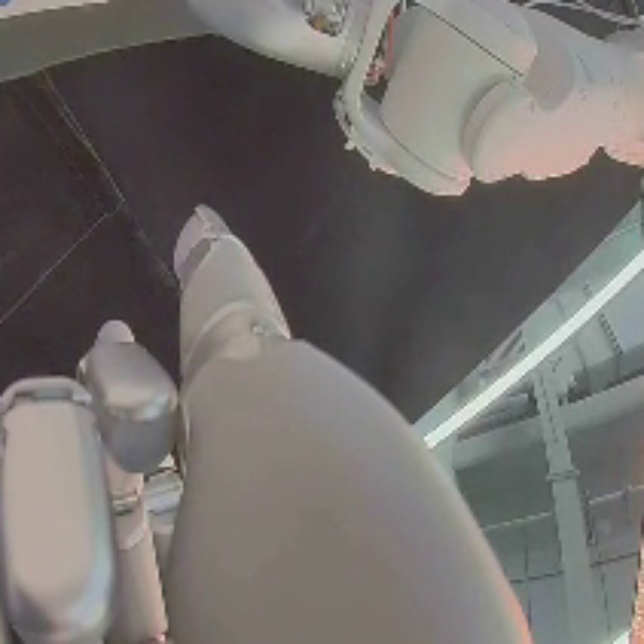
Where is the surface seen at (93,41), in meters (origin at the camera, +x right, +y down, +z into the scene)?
(-0.237, -0.258, 0.372)

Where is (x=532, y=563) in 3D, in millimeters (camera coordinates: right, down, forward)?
(1564, 1307, 2579)

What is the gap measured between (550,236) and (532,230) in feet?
0.280

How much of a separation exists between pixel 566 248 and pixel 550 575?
2.110m

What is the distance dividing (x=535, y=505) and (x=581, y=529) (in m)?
0.604

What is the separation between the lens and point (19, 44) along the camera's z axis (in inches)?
10.27

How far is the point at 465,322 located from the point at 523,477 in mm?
2026

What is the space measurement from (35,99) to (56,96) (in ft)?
0.144

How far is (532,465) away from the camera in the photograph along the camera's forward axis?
2.833 metres

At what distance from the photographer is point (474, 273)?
1287mm

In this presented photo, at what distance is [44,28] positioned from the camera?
27.6 centimetres

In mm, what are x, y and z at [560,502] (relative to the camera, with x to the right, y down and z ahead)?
(1506, 828, 2260)

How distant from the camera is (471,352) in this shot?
1.393 m

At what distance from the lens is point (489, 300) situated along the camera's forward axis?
4.373 ft

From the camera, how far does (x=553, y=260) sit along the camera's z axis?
133.2cm

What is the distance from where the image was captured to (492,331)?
54.33 inches

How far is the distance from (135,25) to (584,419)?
11.097ft

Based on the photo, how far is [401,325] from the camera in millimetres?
1312
